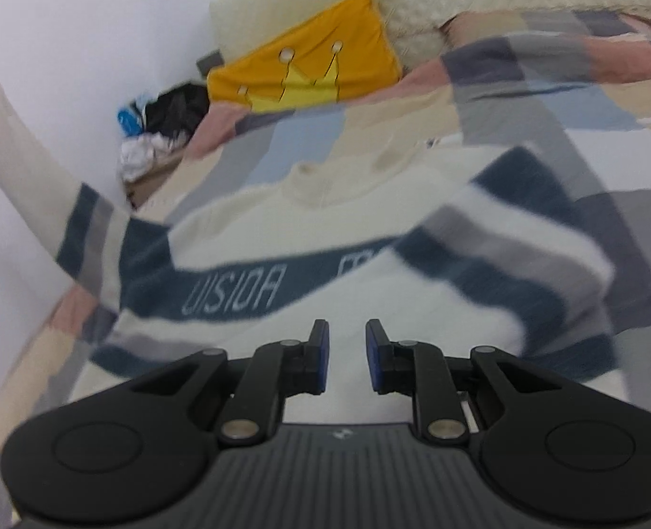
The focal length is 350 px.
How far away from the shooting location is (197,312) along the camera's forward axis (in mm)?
372

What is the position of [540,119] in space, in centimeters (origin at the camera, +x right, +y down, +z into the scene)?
(35.0, -23.4, 45.9)

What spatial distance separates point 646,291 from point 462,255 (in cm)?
16.5

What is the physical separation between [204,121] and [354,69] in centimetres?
46.4

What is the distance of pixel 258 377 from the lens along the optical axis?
7.9cm

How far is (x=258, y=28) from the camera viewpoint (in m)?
1.007

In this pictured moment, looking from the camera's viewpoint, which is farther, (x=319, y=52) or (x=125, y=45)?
(x=125, y=45)

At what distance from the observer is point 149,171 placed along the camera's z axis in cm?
116.9

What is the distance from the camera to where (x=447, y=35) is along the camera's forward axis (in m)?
0.816

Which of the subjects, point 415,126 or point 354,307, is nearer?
point 354,307

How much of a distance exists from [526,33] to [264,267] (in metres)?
0.742

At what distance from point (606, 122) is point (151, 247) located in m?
0.747

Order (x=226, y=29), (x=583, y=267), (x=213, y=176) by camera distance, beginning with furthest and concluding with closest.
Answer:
1. (x=226, y=29)
2. (x=213, y=176)
3. (x=583, y=267)

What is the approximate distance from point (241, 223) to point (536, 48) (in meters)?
0.695

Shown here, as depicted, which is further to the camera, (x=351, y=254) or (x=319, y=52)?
(x=319, y=52)

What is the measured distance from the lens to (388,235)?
1.132 ft

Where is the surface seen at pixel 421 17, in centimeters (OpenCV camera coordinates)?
(27.6, -73.6, 82.9)

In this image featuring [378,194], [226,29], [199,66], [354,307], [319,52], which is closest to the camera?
[354,307]

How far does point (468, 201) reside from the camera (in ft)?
0.959

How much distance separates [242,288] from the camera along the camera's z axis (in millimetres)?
379

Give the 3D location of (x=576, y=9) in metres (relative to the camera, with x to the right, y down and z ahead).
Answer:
(0.715, -0.729, 0.606)

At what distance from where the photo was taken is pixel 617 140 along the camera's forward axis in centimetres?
35.5

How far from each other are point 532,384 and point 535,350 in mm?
145
